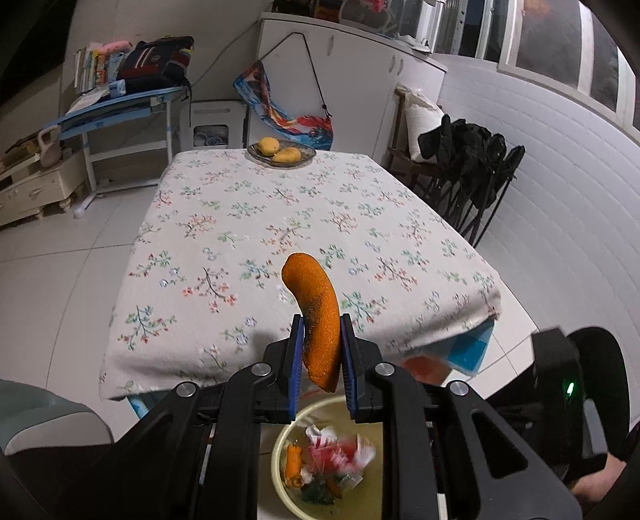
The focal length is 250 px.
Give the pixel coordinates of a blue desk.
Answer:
(120,104)

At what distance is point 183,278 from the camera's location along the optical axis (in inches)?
8.52

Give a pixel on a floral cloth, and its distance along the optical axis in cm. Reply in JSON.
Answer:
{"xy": [280, 224], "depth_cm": 31.7}

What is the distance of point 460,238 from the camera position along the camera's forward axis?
1.209 ft

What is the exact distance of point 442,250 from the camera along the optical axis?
0.33m

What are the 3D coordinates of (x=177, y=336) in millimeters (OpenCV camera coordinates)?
(-113, 61, 168)

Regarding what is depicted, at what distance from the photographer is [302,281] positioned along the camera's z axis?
0.13 m

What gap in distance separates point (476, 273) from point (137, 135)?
1.68m

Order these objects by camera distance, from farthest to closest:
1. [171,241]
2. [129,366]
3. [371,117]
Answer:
[371,117], [171,241], [129,366]

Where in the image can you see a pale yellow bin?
(280, 452)

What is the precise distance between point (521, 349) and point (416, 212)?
874 mm

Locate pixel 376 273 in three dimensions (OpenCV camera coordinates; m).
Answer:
(0.065, 0.015, 0.273)

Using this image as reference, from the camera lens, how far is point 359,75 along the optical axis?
1077 millimetres

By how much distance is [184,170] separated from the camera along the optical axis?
0.40 m

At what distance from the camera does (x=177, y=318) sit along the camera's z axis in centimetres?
18.1

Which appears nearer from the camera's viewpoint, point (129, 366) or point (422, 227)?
point (129, 366)

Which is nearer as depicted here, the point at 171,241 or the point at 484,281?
the point at 171,241

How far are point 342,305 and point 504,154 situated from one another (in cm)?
102.1

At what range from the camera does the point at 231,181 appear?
1.288 feet

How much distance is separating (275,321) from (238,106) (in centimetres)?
125.3
